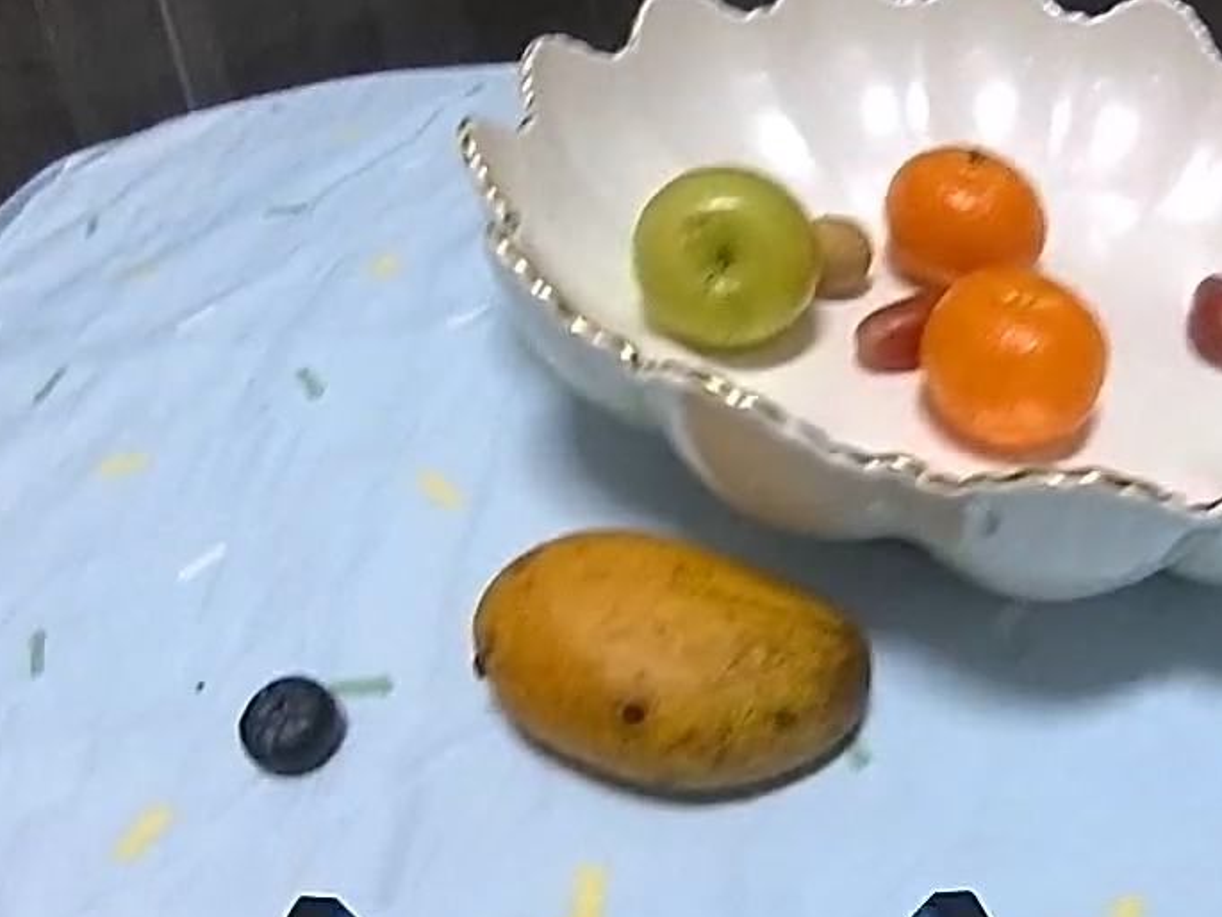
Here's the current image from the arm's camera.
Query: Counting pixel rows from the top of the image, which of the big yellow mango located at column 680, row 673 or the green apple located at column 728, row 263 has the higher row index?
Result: The big yellow mango.
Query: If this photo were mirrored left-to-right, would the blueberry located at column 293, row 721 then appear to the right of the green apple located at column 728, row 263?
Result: Yes.
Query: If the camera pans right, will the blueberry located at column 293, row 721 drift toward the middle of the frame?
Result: No.
